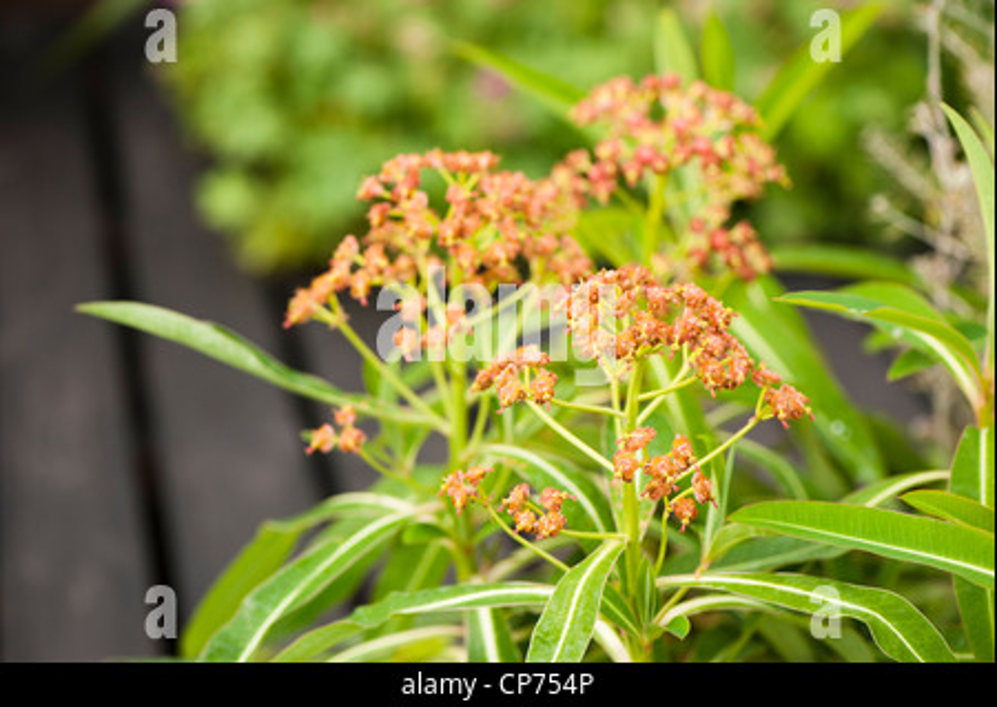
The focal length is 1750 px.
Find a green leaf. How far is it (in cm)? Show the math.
Position in the image: (231, 351)
Edges: (80, 306), (422, 422)
Size in the image = sqrt((422 - 80)**2 + (422 - 306)**2) = 361 px
True size ~ 17.6 cm
Depth = focal length * true size / size in the image = 1750 * 17.6 / 361 = 85.3 cm
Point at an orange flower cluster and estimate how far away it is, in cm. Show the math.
Position in the image: (457, 231)
Edges: (295, 295), (581, 205)
Size in the image = sqrt((581 - 295)**2 + (295 - 205)**2) = 300 px
True size ~ 14.1 cm
Depth = focal length * true size / size in the image = 1750 * 14.1 / 300 = 82.2 cm
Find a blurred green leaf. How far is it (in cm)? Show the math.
Position in the image: (843, 601)
Edges: (659, 579), (949, 648)
Size in the image = sqrt((949 - 659)**2 + (648 - 579)**2) = 298 px
True size ~ 12.7 cm
Depth = focal length * true size / size in the image = 1750 * 12.7 / 298 = 74.6 cm
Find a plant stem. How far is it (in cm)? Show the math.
Position in the image: (632, 484)
Edges: (632, 597), (639, 360)
Size in the image = sqrt((639 - 632)**2 + (597 - 360)**2) = 237 px
True size ~ 10.3 cm
Depth = focal length * true size / size in the image = 1750 * 10.3 / 237 = 76.1 cm
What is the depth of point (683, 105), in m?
0.907
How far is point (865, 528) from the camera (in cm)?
74.1
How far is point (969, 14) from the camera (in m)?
0.926
